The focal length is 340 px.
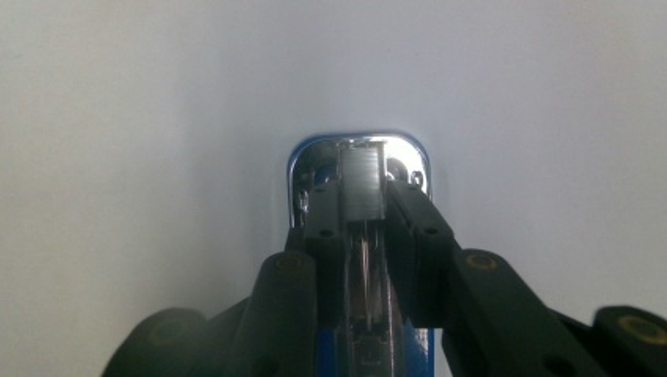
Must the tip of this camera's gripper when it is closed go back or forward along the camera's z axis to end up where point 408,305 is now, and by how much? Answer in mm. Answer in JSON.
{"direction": "back", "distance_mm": 36}

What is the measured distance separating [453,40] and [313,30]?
6.0 centimetres

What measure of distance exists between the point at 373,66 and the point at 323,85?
0.023 m

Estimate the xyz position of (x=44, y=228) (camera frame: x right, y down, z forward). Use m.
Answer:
(-0.128, 0.018, 0.150)

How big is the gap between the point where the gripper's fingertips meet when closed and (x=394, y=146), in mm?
30

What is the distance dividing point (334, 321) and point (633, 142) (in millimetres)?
151

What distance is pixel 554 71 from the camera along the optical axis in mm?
143

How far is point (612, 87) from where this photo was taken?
0.143 meters

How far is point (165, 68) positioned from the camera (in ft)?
0.488

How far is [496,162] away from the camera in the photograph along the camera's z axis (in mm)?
144

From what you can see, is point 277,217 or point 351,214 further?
point 277,217

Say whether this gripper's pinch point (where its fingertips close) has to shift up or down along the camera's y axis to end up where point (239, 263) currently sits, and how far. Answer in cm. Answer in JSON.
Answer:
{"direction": "down", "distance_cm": 2.6}

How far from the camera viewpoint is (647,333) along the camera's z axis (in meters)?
0.053

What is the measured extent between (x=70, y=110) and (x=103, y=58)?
27mm

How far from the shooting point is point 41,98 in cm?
15.0

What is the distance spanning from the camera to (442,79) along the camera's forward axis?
14.5 cm

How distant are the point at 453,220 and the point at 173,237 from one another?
0.121 m

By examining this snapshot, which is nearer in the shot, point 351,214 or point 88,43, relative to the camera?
point 351,214

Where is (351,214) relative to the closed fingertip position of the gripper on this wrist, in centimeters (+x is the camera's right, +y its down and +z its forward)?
(-0.4, 0.1, -1.9)

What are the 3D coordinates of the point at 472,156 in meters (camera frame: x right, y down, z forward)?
(0.059, -0.014, 0.145)

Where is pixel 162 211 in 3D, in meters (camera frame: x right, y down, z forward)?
(-0.074, 0.010, 0.149)

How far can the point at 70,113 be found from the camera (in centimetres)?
15.0

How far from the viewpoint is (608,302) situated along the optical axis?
143 millimetres

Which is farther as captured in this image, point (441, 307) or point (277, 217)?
point (277, 217)

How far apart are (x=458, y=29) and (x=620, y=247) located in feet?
0.377
